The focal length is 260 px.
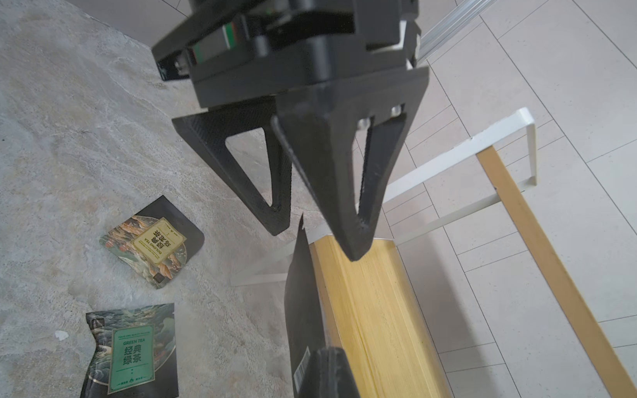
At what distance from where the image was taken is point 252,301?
0.379 metres

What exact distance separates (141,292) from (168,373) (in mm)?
85

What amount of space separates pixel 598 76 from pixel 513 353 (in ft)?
1.649

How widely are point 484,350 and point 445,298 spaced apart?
0.114 meters

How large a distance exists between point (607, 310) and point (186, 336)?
645 millimetres

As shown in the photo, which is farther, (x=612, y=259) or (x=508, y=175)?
(x=612, y=259)

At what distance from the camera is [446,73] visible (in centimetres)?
64.6

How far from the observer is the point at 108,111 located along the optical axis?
1.199ft

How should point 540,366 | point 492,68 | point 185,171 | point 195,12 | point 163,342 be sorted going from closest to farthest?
point 195,12 < point 163,342 < point 185,171 < point 540,366 < point 492,68

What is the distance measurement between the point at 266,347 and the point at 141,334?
0.513 feet

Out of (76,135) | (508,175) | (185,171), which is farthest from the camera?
(185,171)

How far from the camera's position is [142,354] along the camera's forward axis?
261mm

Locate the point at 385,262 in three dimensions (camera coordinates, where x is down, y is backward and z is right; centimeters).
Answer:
(8.6, -36.8, 9.7)

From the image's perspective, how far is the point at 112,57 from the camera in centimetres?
41.1

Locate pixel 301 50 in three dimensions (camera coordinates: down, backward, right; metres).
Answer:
(-0.036, -0.071, -0.004)

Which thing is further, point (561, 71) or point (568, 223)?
point (561, 71)

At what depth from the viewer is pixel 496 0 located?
59.6 cm

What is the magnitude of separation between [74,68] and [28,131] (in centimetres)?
11.8

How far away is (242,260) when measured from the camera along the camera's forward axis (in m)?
0.400

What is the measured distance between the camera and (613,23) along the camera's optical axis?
18.33 inches

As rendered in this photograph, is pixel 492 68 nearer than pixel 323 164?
No

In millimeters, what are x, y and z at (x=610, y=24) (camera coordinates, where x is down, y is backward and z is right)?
(-291, -467, 526)

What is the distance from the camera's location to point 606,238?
425 mm
